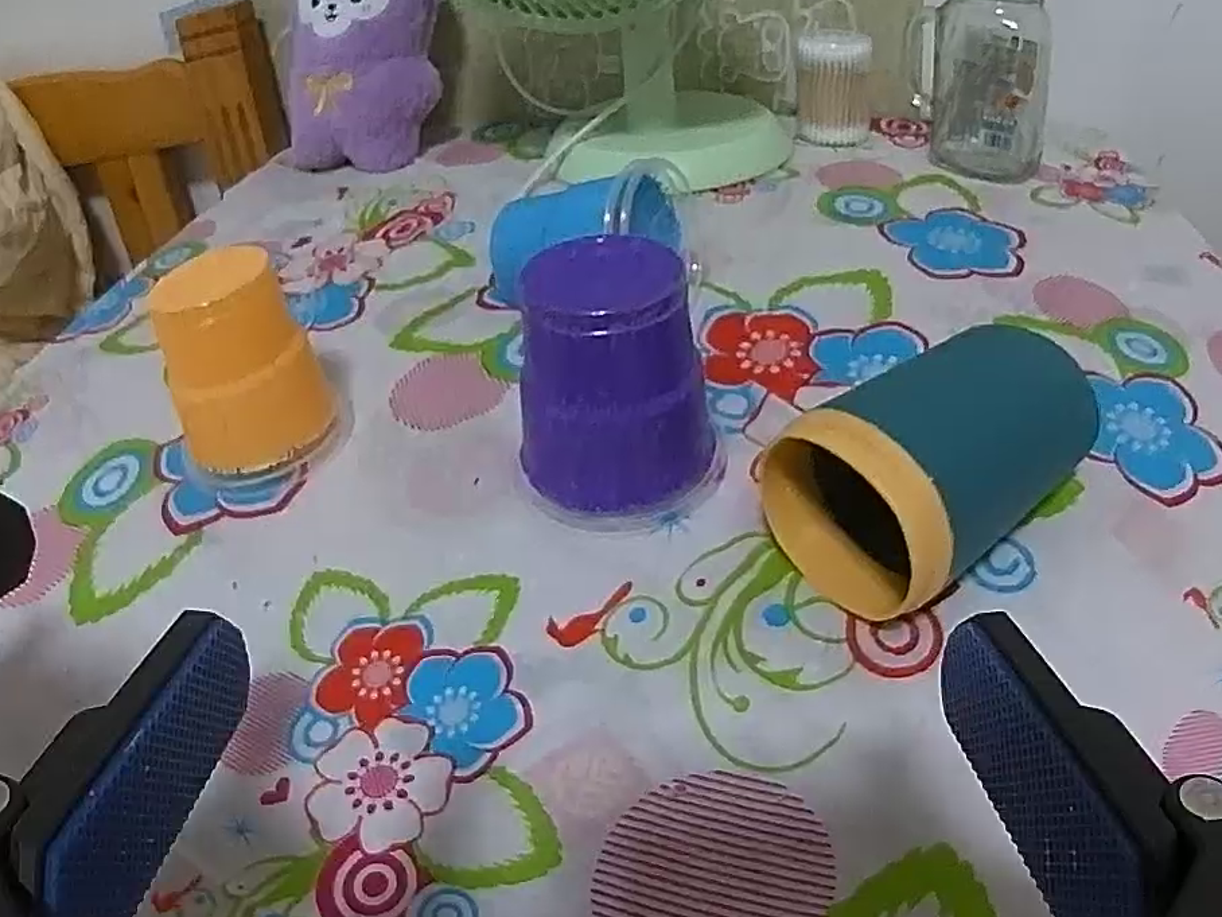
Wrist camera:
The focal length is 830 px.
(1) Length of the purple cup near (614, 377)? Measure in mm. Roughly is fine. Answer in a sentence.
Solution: Measured end to end, the purple cup near (614, 377) is approximately 94 millimetres.
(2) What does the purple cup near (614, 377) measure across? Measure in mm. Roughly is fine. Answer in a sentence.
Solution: To fit around the purple cup near (614, 377), the fingers should spread 58 millimetres.
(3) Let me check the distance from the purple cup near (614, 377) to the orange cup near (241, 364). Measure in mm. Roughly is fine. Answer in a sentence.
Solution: From the purple cup near (614, 377) to the orange cup near (241, 364) it is 143 millimetres.
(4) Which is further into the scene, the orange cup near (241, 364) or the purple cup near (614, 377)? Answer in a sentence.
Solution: Comparing the purple cup near (614, 377) and the orange cup near (241, 364), the more distant object is the orange cup.
